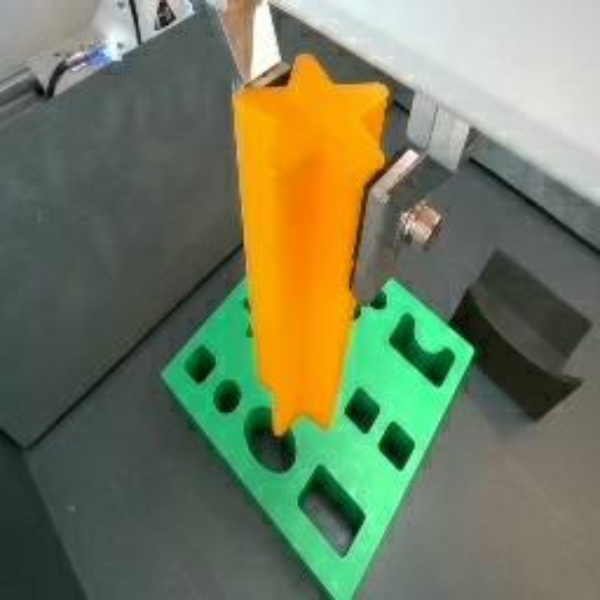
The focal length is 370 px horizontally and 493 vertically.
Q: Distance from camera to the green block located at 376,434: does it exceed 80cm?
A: no
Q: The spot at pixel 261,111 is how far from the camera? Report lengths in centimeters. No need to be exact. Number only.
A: 12
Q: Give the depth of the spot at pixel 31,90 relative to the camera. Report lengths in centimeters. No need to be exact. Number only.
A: 66
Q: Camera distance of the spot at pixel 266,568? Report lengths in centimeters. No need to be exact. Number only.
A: 34
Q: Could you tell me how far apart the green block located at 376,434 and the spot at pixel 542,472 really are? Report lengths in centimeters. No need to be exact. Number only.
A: 19
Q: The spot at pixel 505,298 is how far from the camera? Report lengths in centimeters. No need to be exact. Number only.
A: 45
